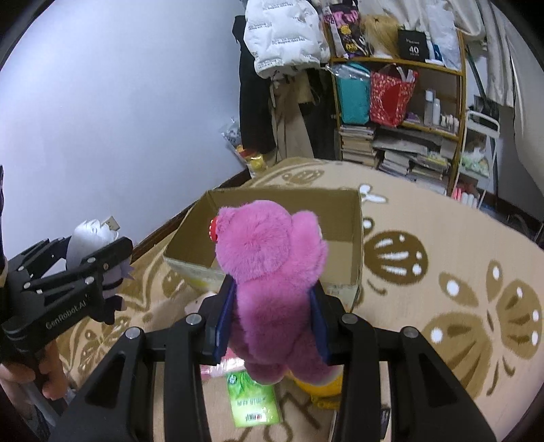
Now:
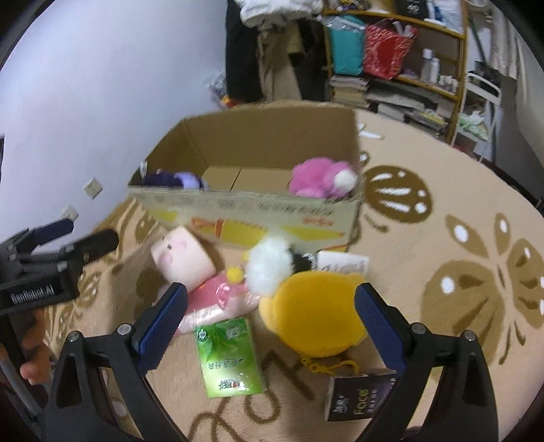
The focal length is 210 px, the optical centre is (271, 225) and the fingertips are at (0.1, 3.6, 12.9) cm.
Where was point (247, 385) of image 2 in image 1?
[267, 417]
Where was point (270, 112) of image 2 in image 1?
[286, 192]
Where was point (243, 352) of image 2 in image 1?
[265, 393]
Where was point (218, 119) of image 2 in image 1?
[239, 194]
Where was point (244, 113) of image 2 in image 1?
[263, 191]
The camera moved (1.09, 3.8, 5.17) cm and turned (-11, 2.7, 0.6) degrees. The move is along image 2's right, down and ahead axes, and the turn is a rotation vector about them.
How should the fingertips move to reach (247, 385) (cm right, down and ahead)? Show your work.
Match in image 1: (267, 417)
Lens distortion: too large to triangulate
Depth by eye ≈ 13.7 cm
Right of the camera ≈ -2.1 cm
Down from the camera ≈ 13.4 cm
Offset = (right, down, depth) - fingertips = (-2.1, 13.4, 13.7) - (0.1, 3.6, 12.9) = (-2.2, 9.8, 0.8) cm
Between the fingers? no
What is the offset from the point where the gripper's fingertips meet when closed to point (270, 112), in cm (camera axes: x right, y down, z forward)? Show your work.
Match in image 1: (286, 192)
Lens distortion: too large to triangulate
Depth by eye ≈ 23.2 cm
Right of the camera ≈ -0.1 cm
Down from the camera ≈ -13.9 cm
Offset = (right, down, depth) - fingertips = (-0.1, -13.9, 23.2) - (0.1, 3.6, 12.9) = (-0.2, -17.5, 10.3) cm
Between the fingers? no
